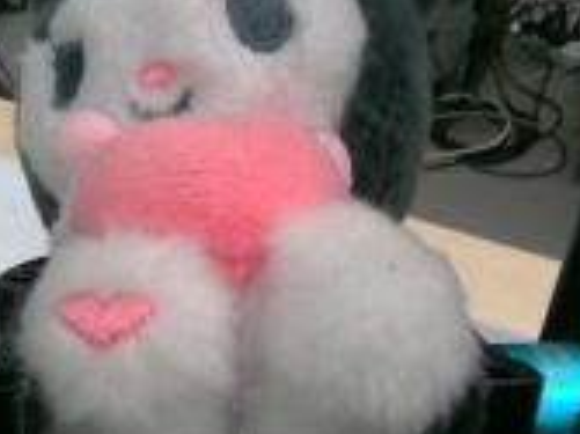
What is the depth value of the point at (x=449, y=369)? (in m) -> Roughly 0.082 meters from the viewpoint.
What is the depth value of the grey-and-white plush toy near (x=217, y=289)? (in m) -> Roughly 0.081 meters from the viewpoint.
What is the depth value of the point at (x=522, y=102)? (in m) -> Roughly 1.739 meters from the viewpoint.
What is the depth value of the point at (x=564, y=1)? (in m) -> Roughly 1.959 meters from the viewpoint.
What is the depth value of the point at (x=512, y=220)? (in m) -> Roughly 1.432 meters from the viewpoint.
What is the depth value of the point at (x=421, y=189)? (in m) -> Roughly 1.515 meters from the viewpoint.
